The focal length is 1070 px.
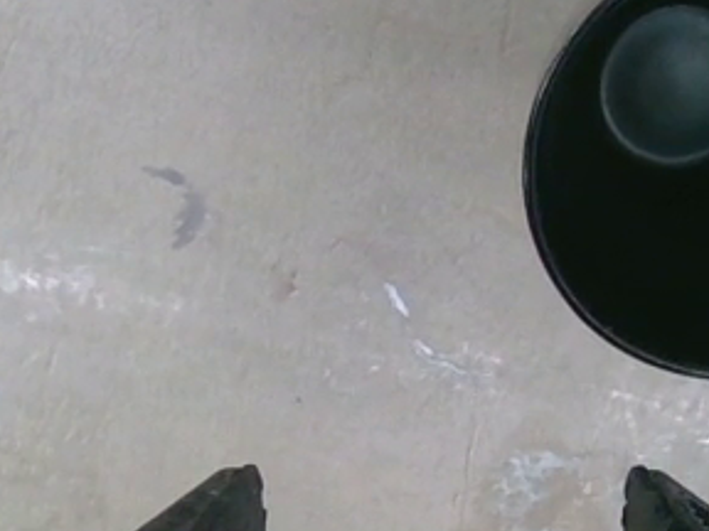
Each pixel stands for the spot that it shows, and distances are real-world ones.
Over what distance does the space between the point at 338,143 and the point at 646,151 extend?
0.230 ft

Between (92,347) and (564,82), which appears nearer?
(564,82)

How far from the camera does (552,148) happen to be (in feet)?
0.569

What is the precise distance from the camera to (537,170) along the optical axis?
162mm

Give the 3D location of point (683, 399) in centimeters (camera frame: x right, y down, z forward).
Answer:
(8.2, 3.3, 25.8)

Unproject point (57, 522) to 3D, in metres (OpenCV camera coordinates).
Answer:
(-0.081, 0.071, 0.295)

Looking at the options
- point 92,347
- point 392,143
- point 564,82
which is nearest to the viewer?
point 564,82

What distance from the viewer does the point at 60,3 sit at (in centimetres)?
25.2

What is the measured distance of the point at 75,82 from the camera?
0.256m

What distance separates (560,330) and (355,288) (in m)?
0.051

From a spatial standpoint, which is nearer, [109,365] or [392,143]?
[392,143]

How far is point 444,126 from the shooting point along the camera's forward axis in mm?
246

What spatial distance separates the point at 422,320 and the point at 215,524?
0.489 ft

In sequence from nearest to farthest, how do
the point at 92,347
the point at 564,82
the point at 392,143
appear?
the point at 564,82 → the point at 392,143 → the point at 92,347

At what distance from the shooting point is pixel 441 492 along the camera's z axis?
0.904ft

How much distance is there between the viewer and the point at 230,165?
0.843 feet

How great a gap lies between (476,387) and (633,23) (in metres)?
0.094

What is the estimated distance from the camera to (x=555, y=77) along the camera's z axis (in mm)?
155

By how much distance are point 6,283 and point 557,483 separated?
0.148 meters

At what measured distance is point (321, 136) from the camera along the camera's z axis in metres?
0.252

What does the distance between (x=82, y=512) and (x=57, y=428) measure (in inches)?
1.00

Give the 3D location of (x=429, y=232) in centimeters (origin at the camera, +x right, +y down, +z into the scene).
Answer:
(1.8, -0.8, 25.5)
